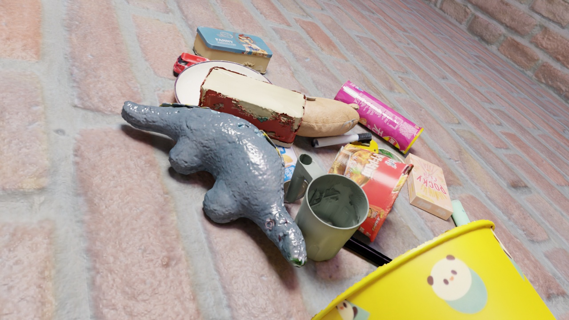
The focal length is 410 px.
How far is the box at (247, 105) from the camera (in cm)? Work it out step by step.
Opposite edges: (205, 77), (300, 124)
True size across the view ≈ 17.1 cm
Size in the image = sqrt((300 - 205)^2 + (124 - 77)^2) = 106 px
Distance from the camera = focal length * true size / size in the image = 410 * 17.1 / 106 = 66.1 cm
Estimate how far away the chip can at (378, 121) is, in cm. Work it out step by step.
Opposite edges: (339, 89), (415, 141)
True size across the view ≈ 21.6 cm
Size in the image = sqrt((415 - 339)^2 + (141 - 89)^2) = 92 px
Distance from the camera = focal length * true size / size in the image = 410 * 21.6 / 92 = 96.3 cm
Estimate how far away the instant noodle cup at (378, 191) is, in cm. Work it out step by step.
Opposite edges: (410, 164), (370, 240)
True size across the view ≈ 13.8 cm
Size in the image = sqrt((410 - 370)^2 + (240 - 164)^2) = 86 px
Distance from the camera = focal length * true size / size in the image = 410 * 13.8 / 86 = 65.8 cm
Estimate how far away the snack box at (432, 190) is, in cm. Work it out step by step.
Opposite edges: (409, 153), (446, 219)
True size across the view ≈ 15.9 cm
Size in the image = sqrt((446 - 409)^2 + (219 - 153)^2) = 76 px
Distance from the camera = focal length * true size / size in the image = 410 * 15.9 / 76 = 85.8 cm
